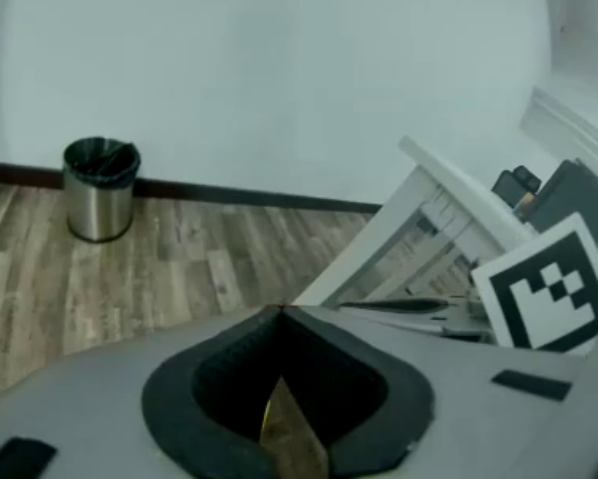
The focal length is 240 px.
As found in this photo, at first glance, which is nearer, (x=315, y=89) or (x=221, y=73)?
(x=221, y=73)

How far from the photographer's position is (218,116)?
824 mm

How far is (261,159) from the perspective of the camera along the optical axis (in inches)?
42.97

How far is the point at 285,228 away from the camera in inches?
51.94

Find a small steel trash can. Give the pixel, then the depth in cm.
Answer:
(100,188), 56.3 cm

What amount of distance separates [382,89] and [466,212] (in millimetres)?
1060

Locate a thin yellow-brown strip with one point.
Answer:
(296,459)

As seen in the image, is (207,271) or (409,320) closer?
(409,320)

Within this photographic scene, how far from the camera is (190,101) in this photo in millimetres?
721

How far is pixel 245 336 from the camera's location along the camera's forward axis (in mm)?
87

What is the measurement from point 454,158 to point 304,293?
7.366 feet

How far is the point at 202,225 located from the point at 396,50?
1.251m

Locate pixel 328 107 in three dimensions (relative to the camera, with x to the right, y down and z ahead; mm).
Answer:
(148, -614, 1014)

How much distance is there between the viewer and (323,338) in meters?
0.086

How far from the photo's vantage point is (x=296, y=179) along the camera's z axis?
1305 millimetres

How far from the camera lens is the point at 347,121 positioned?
1133 mm

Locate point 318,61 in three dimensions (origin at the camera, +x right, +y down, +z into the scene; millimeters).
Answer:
(94, -718, 808)

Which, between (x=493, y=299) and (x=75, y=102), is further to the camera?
(x=75, y=102)

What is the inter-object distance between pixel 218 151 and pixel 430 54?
125.0cm
